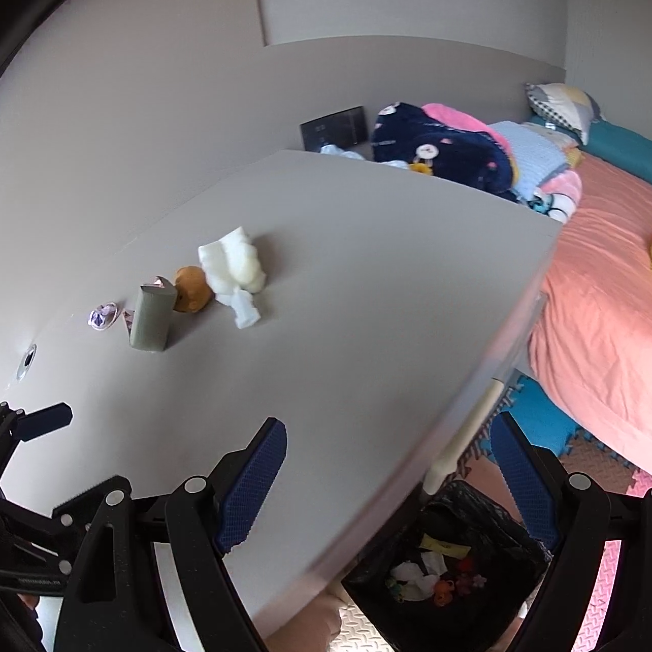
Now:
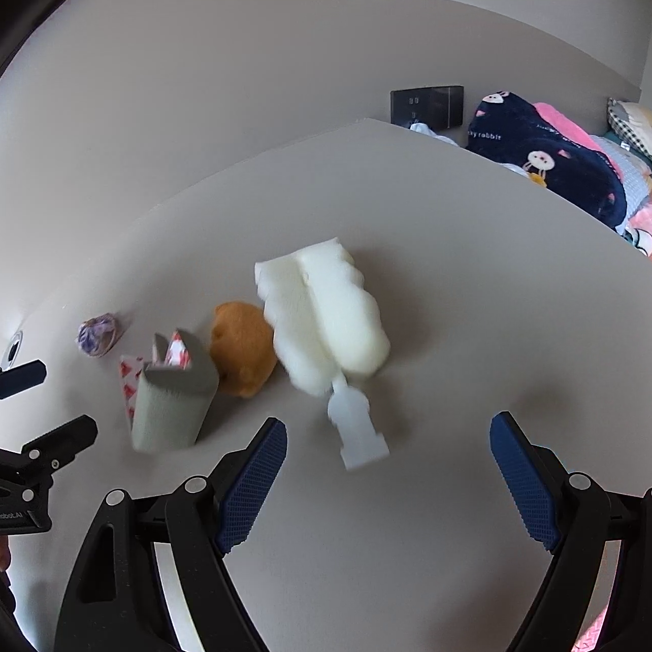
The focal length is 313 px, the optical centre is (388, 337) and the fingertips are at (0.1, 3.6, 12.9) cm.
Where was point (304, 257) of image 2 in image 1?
[223, 239]
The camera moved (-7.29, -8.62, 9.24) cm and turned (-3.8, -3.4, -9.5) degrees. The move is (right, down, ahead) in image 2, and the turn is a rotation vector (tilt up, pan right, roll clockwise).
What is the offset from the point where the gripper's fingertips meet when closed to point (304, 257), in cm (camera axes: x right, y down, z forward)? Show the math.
Match in image 1: (223, 239)
Lens distortion: too large to triangulate
Depth by eye ~ 15.4 cm
Right of the camera ~ -4.4 cm
Down from the camera ~ -4.2 cm
Offset = (right, down, depth) - fingertips = (-4.4, -4.2, 15.4) - (0.1, 3.6, 12.9) = (-4.5, -7.8, 2.5) cm
If I closed now, would that point be between the fingertips? no
